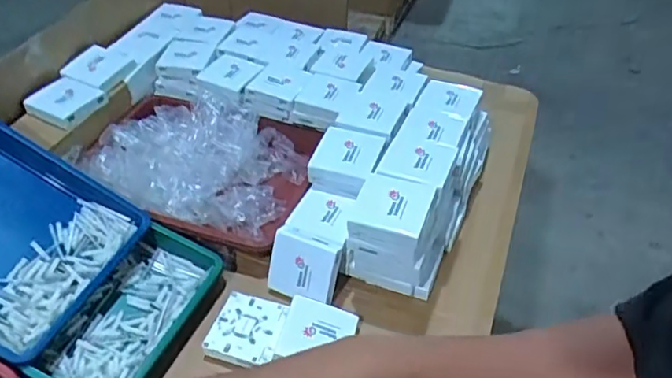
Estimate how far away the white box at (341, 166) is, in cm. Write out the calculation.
Edge pixels: (313, 152), (374, 169)
Physical size ~ 8.6 cm
Size in pixels = sqrt((374 - 313)**2 + (169 - 152)**2) = 63 px
Focal length ~ 560 px
Depth = focal length * physical size / size in pixels = 560 * 8.6 / 63 = 76.4 cm
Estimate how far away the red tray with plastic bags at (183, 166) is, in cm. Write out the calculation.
Edge pixels: (96, 142), (302, 196)
Physical size ~ 32.6 cm
Size in pixels = sqrt((302 - 96)**2 + (196 - 142)**2) = 213 px
Depth = focal length * physical size / size in pixels = 560 * 32.6 / 213 = 85.7 cm
